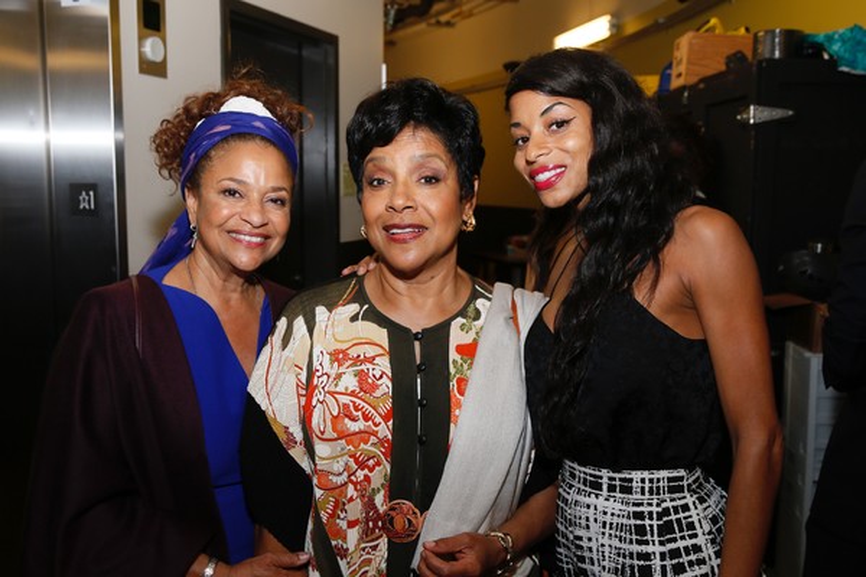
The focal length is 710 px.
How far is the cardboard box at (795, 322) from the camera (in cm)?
264.5
